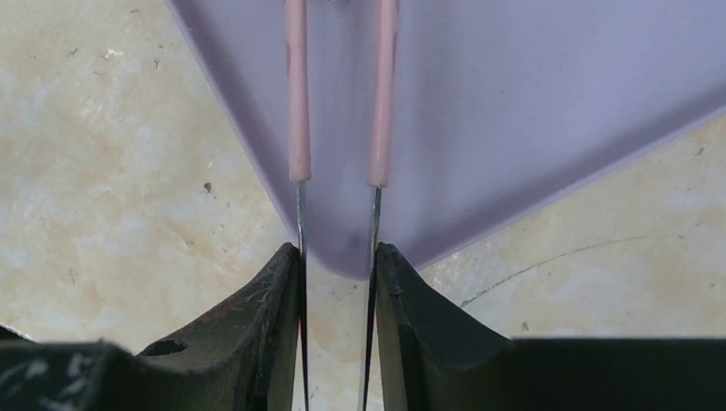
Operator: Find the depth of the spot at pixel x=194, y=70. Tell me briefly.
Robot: Around 17.7 centimetres.
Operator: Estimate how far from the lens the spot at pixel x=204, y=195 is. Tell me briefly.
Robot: Approximately 18.3 centimetres.
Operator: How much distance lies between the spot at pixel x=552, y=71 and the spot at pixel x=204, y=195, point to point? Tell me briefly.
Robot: Just about 13.9 centimetres.
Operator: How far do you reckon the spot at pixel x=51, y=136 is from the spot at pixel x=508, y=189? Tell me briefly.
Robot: I get 17.4 centimetres.
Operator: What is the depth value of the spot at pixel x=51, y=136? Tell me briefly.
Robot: Estimated at 17.8 centimetres.
